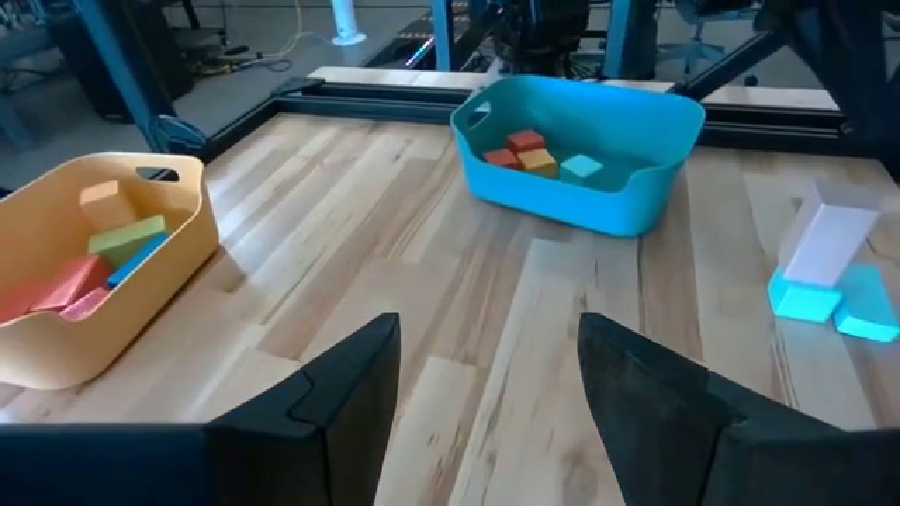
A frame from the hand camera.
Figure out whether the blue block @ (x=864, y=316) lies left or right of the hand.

Right.

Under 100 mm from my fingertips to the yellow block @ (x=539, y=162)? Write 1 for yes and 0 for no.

0

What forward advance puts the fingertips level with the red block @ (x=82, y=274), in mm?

About 236 mm.

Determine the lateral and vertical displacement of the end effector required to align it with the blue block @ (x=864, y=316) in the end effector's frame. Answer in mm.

Right: 260 mm; down: 83 mm.

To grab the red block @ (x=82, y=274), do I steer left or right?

Left.

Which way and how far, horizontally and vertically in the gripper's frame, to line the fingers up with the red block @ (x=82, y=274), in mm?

Left: 307 mm; down: 81 mm.

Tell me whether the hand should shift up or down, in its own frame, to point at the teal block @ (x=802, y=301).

Down.

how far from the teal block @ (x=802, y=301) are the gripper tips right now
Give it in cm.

About 30.2 cm.

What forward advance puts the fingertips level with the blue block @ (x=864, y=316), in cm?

About 17.0 cm.

